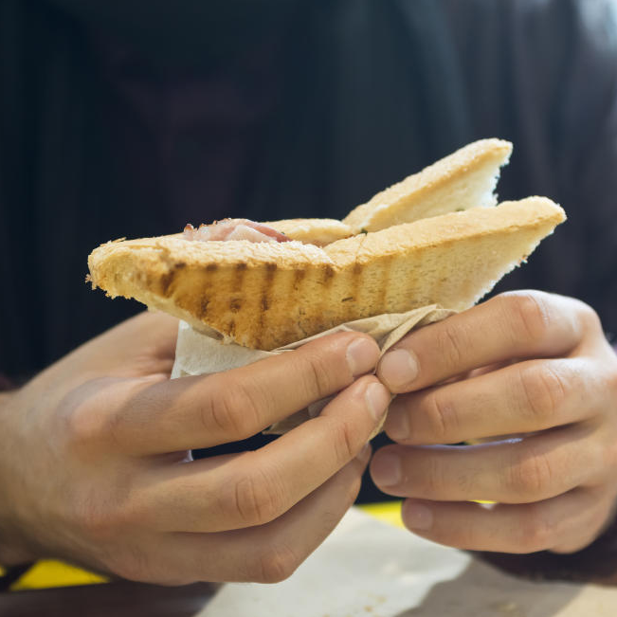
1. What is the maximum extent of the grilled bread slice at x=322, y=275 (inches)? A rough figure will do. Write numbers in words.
six inches
